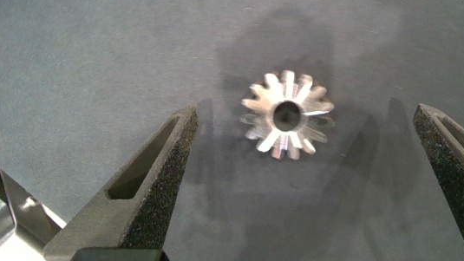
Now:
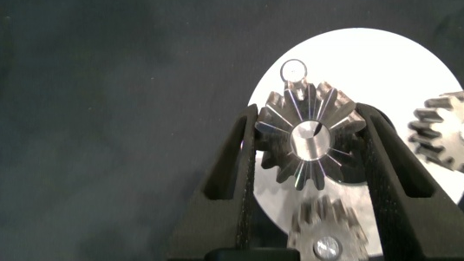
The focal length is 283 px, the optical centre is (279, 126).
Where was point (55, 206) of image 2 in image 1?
out of view
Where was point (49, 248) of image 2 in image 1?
out of view
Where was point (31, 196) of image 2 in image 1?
out of view
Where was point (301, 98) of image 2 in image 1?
moved
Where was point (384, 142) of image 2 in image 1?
on the gripper
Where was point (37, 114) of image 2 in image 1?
out of view
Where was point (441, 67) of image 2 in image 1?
out of view
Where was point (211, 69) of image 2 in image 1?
out of view
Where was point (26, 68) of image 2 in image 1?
out of view
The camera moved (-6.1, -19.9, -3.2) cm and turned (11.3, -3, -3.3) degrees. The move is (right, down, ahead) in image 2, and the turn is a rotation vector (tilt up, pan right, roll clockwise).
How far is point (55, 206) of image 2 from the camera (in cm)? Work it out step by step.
Same point in image 1: out of view, so can't triangulate
Estimated depth ≈ 19.9 cm
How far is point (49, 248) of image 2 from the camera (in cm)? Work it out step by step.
Same point in image 1: out of view, so can't triangulate
Estimated depth ≈ 20.1 cm
